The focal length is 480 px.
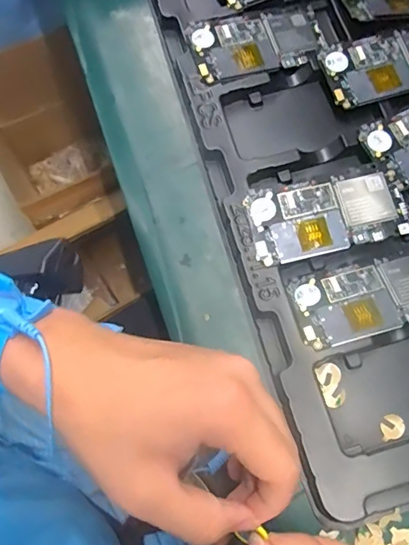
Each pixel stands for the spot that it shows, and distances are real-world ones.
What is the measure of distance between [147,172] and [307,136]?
0.465 ft

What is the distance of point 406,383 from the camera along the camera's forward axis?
0.34m

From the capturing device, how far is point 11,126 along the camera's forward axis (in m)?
1.12

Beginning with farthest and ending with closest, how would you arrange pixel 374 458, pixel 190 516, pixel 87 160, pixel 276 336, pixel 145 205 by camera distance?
pixel 87 160 → pixel 145 205 → pixel 276 336 → pixel 374 458 → pixel 190 516

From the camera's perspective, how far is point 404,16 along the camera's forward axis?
1.438 feet

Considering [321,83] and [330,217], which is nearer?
[330,217]

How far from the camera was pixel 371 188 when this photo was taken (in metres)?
0.38

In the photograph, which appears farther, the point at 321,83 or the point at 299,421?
the point at 321,83

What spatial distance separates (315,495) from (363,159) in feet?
0.88

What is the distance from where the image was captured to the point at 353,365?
351 mm

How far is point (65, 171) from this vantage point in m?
1.26

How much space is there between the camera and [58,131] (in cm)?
116.6

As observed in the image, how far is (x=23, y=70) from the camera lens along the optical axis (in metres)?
1.04

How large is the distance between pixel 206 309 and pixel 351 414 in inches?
5.47

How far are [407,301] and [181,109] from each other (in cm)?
25.8

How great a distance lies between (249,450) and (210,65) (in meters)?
0.35

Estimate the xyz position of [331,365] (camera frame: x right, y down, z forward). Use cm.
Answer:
(9.8, 7.2, 35.6)

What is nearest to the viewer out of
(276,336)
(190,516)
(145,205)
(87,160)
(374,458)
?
(190,516)

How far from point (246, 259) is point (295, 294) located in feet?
0.16

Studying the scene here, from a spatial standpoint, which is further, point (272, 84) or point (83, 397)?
point (272, 84)

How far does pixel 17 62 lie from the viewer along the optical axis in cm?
102.2

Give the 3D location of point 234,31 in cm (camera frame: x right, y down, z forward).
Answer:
(2.8, -21.9, 45.3)

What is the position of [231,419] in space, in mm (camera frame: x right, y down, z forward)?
(12, 66, 208)
